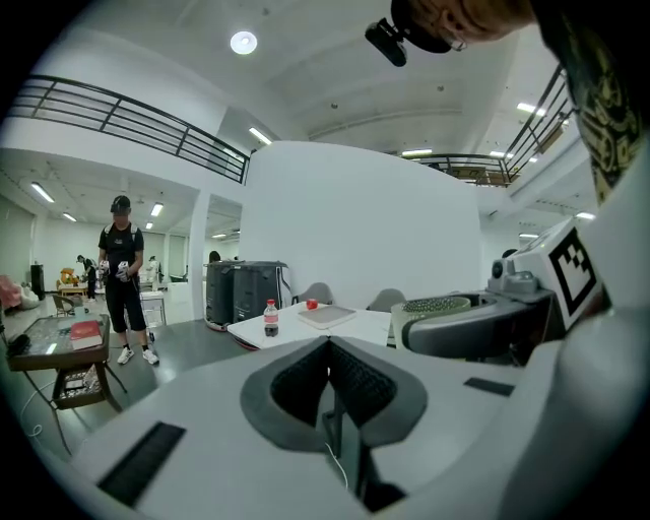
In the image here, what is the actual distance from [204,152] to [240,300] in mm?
3101

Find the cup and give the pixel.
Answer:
(434, 304)

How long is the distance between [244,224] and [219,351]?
94.28 inches

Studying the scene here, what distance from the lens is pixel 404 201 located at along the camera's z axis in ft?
5.528

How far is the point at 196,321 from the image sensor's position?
6.984 ft

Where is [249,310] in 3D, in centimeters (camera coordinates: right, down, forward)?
(-88.4, 57.8, 162.8)

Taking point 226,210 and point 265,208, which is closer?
point 265,208

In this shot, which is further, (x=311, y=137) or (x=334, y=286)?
(x=311, y=137)

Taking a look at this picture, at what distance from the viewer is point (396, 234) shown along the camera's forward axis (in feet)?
5.652

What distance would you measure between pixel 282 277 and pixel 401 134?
641.7 centimetres

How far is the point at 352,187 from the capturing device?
1.973 meters

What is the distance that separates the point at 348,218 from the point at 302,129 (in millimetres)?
5316

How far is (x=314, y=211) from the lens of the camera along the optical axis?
2.212m

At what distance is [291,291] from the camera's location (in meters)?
2.317

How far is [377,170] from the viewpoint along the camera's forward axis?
6.005 ft

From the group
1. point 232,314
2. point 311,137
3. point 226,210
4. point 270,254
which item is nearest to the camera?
point 232,314

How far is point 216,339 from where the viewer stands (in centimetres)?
169.6

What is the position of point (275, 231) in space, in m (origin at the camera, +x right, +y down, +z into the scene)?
(-0.851, -0.506, 2.525)
